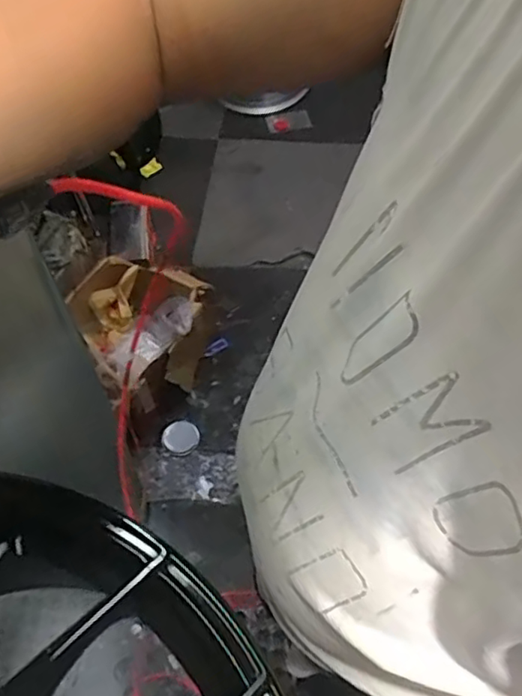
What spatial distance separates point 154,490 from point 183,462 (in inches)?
4.10

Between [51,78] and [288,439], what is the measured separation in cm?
23.1

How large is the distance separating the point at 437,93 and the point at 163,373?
1375 mm

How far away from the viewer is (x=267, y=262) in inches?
75.69

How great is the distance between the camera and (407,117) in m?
0.27

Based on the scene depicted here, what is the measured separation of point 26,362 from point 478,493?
825 millimetres

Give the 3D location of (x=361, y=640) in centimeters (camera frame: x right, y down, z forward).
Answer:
(5.7, 16.6, 33.4)

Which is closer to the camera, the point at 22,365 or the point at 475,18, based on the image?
the point at 475,18

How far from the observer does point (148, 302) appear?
1625mm

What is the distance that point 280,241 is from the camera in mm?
1937

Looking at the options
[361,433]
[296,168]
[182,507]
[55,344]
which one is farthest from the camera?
[296,168]

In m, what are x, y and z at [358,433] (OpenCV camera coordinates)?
(0.049, 0.043, 0.300)

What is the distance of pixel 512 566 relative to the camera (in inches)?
9.45

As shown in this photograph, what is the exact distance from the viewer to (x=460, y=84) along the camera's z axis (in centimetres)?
23.8

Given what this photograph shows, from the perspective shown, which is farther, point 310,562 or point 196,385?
point 196,385

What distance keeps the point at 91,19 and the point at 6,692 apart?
0.38 m

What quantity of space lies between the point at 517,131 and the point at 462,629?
0.760ft

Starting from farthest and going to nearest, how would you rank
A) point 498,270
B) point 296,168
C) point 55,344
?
point 296,168 → point 55,344 → point 498,270

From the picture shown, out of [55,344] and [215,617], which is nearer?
[215,617]

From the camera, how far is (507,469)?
0.787ft

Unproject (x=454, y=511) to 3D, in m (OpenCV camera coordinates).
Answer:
(0.091, 0.076, 0.276)

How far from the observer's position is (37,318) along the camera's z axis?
2.974ft

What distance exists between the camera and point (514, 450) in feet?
0.77
